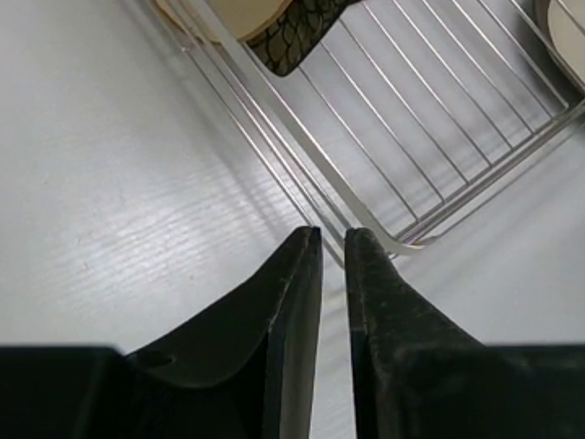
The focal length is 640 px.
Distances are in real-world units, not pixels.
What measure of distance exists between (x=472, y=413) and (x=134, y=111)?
43.5 centimetres

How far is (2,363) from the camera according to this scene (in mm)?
36

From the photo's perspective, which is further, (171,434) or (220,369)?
(220,369)

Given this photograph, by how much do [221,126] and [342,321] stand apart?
0.161 meters

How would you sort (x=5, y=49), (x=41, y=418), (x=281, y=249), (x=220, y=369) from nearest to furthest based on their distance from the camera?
1. (x=41, y=418)
2. (x=220, y=369)
3. (x=281, y=249)
4. (x=5, y=49)

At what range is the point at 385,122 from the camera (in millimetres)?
503

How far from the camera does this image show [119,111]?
0.439m

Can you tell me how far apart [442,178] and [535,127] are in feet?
0.396

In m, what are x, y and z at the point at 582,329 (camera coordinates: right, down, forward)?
(0.229, 0.087, 0.488)

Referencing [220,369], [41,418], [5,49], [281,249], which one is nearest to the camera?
[41,418]

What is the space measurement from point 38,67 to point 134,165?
0.305ft

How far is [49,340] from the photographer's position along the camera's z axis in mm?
376

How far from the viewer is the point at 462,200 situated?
432 mm

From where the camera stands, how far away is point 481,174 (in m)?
0.505

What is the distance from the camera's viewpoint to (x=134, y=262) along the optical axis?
1.329 feet

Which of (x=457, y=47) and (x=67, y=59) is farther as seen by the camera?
(x=457, y=47)

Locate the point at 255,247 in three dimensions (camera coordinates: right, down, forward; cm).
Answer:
(-2.3, 1.8, 43.2)

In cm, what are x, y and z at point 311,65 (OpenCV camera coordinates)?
(1.5, -12.3, 50.3)

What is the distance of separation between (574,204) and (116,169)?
377mm

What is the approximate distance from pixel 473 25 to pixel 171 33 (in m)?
0.283

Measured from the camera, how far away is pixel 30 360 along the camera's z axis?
0.036 metres

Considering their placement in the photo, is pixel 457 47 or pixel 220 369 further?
pixel 457 47

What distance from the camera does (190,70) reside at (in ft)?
1.532
